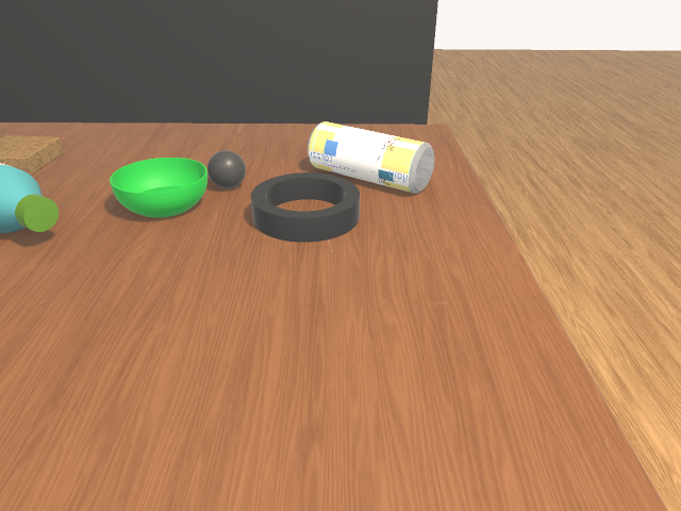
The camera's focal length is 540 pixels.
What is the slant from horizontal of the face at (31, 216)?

90°

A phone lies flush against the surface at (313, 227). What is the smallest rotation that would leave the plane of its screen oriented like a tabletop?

90°

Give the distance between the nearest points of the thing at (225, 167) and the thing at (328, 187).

40 mm

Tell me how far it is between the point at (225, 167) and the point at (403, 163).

182 mm

